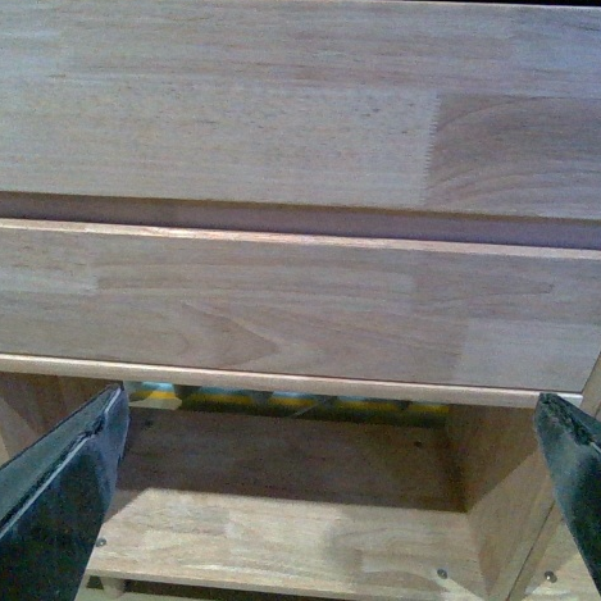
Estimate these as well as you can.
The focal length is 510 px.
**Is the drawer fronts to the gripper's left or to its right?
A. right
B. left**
B

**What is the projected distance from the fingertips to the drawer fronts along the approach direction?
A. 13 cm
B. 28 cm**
B

